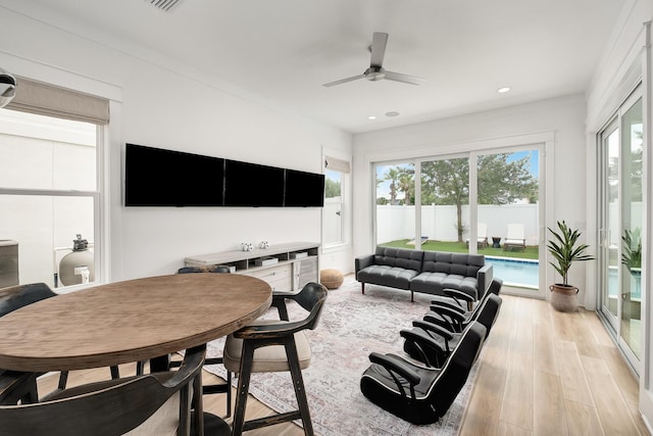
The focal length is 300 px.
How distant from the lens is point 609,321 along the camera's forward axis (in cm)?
338

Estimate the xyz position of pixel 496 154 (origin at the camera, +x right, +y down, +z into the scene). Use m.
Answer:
(2.75, -1.02, 4.89)

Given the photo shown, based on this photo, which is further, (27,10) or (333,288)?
(333,288)

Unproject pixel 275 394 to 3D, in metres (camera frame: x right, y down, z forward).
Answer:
(-0.36, 1.26, 2.16)

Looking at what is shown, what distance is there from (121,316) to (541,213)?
205 inches

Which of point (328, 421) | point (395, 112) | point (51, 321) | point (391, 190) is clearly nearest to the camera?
point (51, 321)

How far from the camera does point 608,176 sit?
3.56 metres

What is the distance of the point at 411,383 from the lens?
5.70 feet

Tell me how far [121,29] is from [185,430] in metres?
3.23

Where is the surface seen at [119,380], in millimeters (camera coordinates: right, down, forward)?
(-828, 650, 1212)

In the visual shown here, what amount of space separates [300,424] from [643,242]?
249 cm

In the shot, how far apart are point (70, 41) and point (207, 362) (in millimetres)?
2870

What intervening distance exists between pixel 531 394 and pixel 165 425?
7.75 ft

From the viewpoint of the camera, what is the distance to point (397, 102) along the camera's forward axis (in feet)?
15.0

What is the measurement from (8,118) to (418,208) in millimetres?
5334

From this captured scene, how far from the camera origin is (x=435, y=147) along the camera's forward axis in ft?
17.5

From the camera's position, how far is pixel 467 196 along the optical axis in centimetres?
512

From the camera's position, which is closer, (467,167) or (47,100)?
(47,100)

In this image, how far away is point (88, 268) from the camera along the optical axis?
277cm

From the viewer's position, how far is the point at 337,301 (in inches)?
172

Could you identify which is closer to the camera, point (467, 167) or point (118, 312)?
point (118, 312)

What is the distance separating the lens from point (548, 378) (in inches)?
93.4

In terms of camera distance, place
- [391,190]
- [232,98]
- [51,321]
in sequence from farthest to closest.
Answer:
[391,190]
[232,98]
[51,321]
